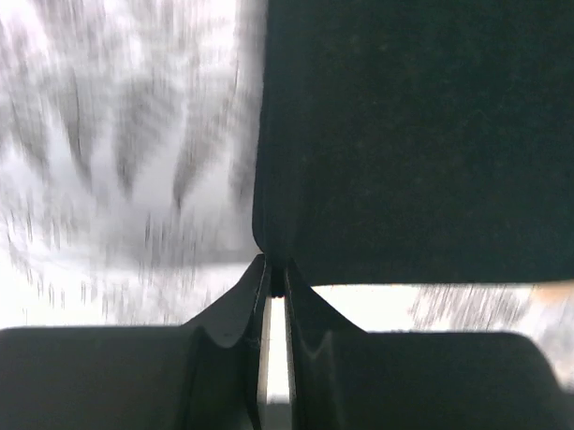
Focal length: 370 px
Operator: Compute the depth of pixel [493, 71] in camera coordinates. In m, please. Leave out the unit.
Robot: 0.121
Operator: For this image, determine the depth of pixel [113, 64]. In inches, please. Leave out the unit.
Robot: 4.1
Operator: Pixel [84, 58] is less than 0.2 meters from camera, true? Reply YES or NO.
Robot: YES.
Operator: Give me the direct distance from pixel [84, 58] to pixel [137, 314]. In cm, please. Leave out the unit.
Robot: 10.9
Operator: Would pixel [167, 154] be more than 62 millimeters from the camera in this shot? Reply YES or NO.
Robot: YES.
